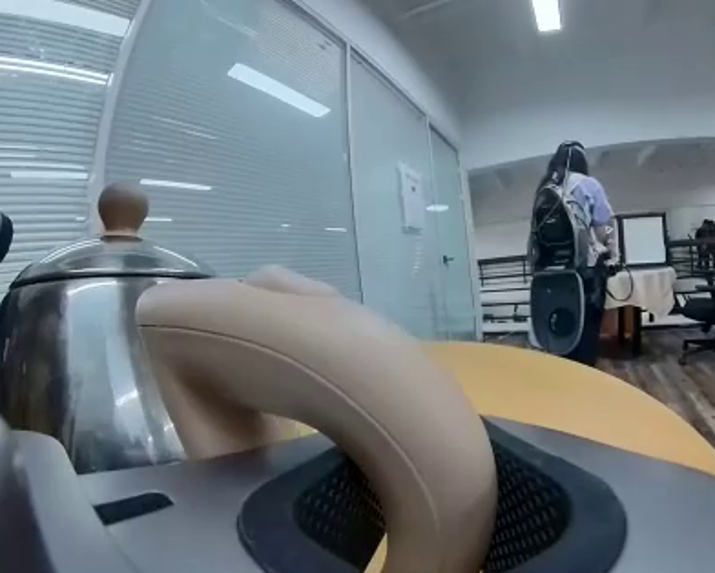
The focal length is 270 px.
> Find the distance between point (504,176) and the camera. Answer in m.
4.170 metres
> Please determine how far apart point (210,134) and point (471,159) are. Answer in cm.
295.8 centimetres
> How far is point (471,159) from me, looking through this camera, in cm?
294.5 centimetres
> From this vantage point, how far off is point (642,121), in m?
1.646 metres
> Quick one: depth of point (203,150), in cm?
87.2 centimetres
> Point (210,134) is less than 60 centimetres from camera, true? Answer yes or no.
No
